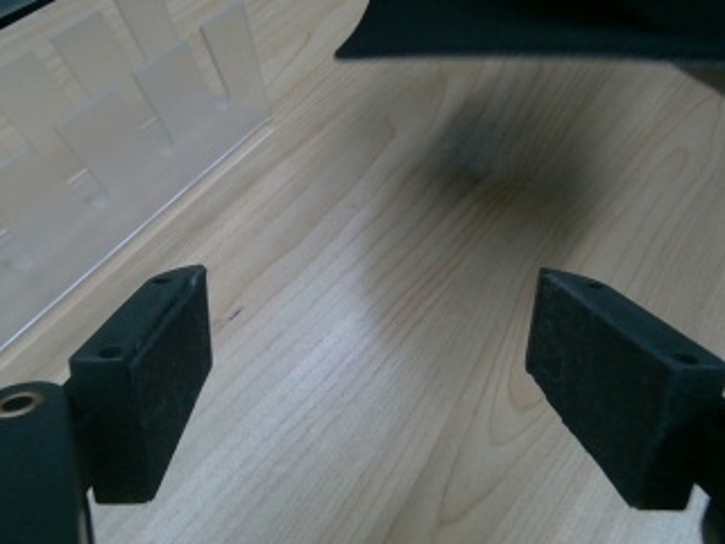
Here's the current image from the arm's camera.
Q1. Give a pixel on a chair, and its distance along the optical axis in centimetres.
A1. not in this picture

